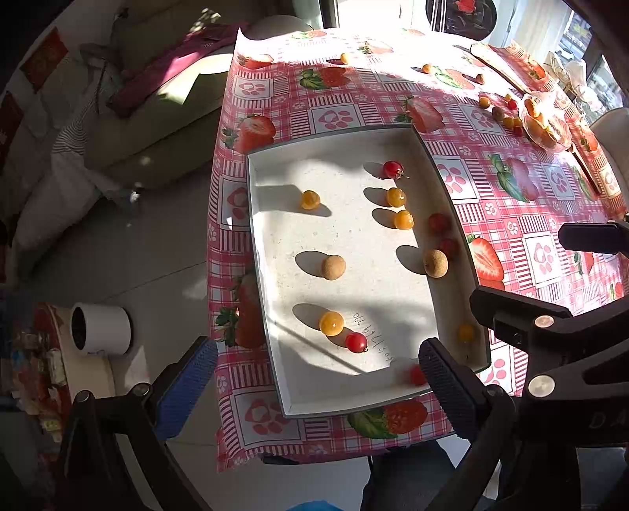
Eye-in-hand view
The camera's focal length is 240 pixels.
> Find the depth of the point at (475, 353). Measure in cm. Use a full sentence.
The range from the camera to the point at (475, 353) is 20.4 centimetres.
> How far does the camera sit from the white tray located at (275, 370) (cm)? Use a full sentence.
Looking through the camera, the white tray located at (275, 370) is about 20.9 centimetres away.
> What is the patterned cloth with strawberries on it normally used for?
It is normally used to cover and protect a table.
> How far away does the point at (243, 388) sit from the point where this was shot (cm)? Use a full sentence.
The distance from the camera to the point at (243, 388) comes out to 22.2 centimetres.
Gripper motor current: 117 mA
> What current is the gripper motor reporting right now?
The gripper motor is reporting a current of 117 mA.
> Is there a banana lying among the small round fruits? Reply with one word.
No
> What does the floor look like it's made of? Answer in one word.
Tile
